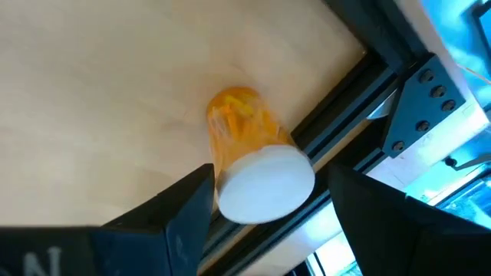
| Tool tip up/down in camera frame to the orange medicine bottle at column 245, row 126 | up |
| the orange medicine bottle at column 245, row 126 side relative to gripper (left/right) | left |
